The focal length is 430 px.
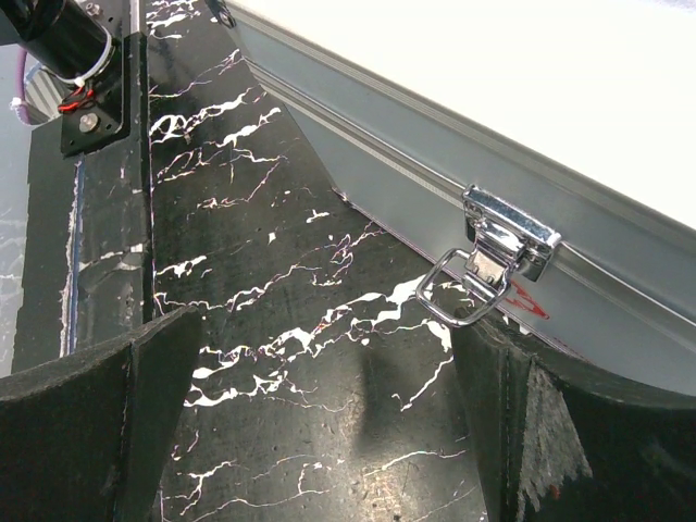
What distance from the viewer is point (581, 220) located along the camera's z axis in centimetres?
10.1

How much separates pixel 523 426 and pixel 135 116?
1.326 ft

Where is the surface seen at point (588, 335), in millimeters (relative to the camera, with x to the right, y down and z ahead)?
(88, 26, 156)

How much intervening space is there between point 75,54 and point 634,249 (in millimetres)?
452

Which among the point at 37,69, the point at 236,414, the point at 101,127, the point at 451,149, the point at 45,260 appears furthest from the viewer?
the point at 37,69

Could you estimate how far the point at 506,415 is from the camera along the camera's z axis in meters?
0.102

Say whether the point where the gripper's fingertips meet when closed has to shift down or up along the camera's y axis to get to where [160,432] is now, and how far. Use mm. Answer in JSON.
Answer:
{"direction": "down", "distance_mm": 28}

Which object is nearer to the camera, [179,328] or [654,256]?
[654,256]

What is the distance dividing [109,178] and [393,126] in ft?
1.064

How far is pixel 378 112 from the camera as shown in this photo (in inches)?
5.06

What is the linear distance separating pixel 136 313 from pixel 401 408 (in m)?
0.203

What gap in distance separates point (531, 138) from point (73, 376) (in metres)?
0.104

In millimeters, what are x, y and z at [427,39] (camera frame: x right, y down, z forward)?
(20, -58, 109)

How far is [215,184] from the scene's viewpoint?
323 mm

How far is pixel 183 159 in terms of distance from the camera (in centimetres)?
34.2

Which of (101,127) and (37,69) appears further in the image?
(37,69)

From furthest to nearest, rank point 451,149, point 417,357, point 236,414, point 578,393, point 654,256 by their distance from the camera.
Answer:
point 236,414
point 417,357
point 451,149
point 654,256
point 578,393

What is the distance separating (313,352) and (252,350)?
41 mm

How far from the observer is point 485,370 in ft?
0.380

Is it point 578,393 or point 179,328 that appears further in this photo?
point 179,328

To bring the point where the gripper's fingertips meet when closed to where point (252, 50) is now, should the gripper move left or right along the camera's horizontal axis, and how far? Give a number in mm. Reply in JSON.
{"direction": "left", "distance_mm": 27}

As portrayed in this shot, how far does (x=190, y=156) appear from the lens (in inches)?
13.40

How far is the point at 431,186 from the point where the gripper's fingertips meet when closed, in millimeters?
57

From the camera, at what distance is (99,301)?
0.323 m

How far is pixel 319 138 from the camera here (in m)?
0.196

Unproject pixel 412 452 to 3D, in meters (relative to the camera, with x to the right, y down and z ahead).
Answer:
(0.034, 0.099, 0.225)

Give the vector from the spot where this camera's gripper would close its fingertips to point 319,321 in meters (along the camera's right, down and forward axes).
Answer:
(-0.010, 0.018, 0.114)
